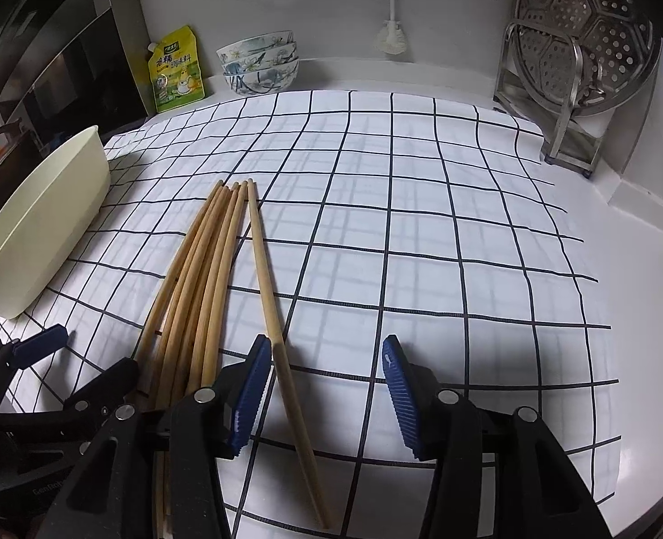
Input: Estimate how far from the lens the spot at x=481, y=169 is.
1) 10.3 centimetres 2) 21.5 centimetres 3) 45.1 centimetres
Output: 2) 21.5 centimetres
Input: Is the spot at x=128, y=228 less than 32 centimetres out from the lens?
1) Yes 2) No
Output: 1) Yes
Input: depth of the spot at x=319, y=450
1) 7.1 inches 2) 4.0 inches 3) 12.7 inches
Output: 2) 4.0 inches
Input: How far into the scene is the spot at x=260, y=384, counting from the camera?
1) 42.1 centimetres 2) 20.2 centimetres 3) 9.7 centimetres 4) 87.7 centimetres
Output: 3) 9.7 centimetres
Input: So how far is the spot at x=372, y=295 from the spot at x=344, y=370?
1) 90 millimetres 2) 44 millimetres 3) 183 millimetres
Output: 2) 44 millimetres
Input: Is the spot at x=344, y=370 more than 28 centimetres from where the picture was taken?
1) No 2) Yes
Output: 1) No
